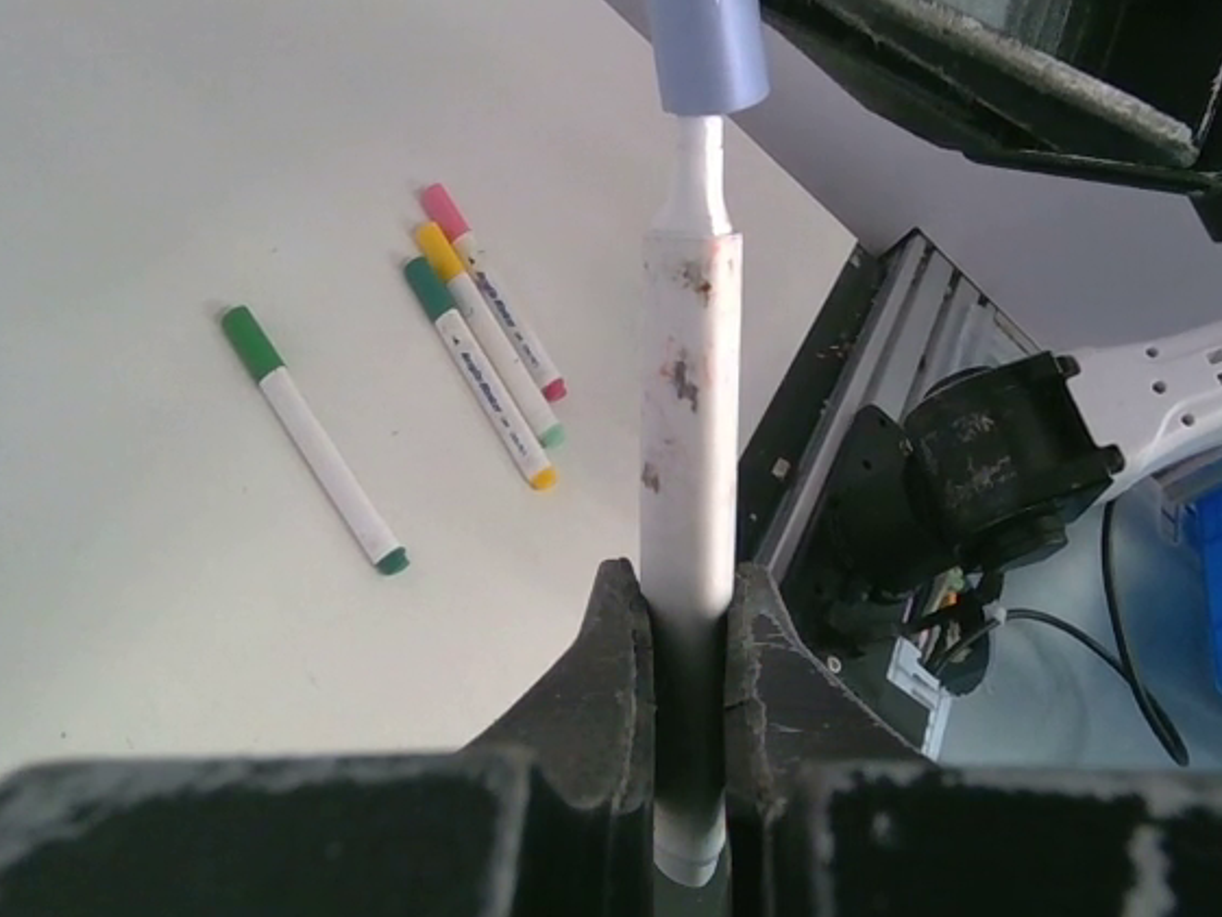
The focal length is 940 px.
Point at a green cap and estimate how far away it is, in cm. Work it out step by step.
Position in the image: (245, 334)
Edges: (228, 310), (269, 371)
Span in pixels = √((269 - 228)² + (371 - 310)²) = 73 px
Actual span ≈ 3.0 cm
Depth = focal length · actual span / span in pixels = 940 · 3.0 / 73 = 38.6 cm
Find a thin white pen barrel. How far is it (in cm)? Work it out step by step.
Position in the image: (308, 436)
Edges: (268, 374), (386, 554)
Span in pixels = √((386 - 268)² + (554 - 374)²) = 215 px
Actual span ≈ 8.6 cm
Depth = focal length · actual span / span in pixels = 940 · 8.6 / 215 = 37.6 cm
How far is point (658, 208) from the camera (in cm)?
56.1
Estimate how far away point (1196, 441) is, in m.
0.409
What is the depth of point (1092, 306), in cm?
72.4
